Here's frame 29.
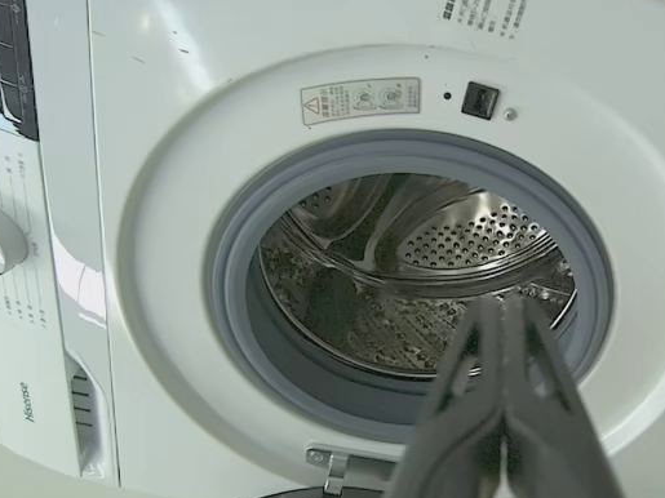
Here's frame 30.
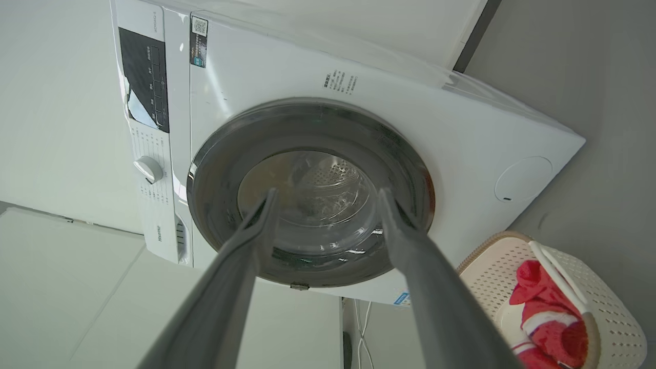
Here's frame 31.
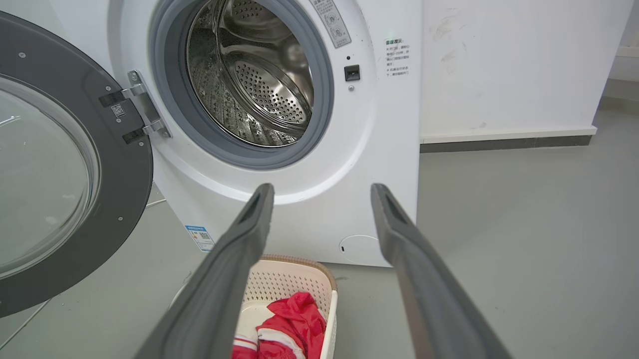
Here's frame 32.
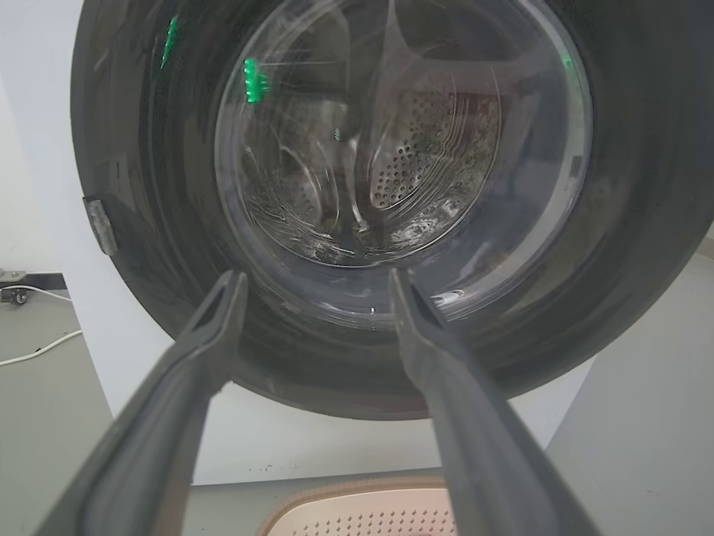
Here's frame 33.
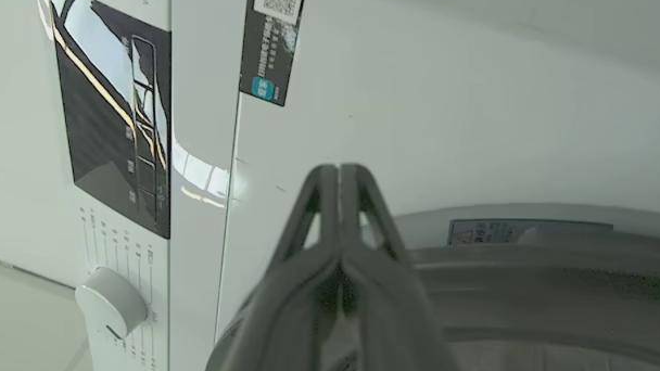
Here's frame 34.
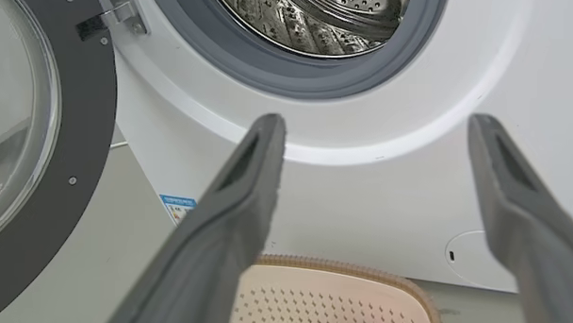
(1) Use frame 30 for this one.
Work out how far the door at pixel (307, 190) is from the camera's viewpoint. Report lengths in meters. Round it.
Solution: Roughly 0.57 metres
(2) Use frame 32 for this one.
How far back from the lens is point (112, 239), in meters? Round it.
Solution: Roughly 0.27 metres
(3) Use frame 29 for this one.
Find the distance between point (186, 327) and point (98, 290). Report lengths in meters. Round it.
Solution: Roughly 0.07 metres
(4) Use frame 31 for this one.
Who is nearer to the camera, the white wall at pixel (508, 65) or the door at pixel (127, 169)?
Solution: The door
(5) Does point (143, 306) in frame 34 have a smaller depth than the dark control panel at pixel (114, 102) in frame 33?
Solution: Yep
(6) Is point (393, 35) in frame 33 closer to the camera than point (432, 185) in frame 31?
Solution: Yep
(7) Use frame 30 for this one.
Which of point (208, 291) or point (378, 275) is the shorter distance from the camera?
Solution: Point (208, 291)
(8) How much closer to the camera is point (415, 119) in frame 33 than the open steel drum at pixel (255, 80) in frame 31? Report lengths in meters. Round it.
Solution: 0.53 metres
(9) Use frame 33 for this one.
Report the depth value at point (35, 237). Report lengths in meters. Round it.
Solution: Roughly 1.46 metres
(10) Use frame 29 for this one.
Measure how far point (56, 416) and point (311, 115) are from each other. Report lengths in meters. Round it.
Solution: Roughly 0.40 metres
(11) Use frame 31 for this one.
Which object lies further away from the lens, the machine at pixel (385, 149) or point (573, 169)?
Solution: Point (573, 169)
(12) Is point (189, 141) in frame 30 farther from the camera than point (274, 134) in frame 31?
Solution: Nope
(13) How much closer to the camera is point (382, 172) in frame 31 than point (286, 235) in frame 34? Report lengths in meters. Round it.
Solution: 0.25 metres
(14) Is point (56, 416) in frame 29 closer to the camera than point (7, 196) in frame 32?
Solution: Yep
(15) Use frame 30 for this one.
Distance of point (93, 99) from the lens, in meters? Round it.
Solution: Roughly 1.03 metres
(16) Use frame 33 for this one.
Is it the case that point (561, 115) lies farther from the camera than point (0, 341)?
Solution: Nope
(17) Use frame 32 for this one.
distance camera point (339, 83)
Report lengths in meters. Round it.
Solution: Roughly 0.31 metres
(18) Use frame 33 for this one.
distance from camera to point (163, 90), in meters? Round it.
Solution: Roughly 0.29 metres
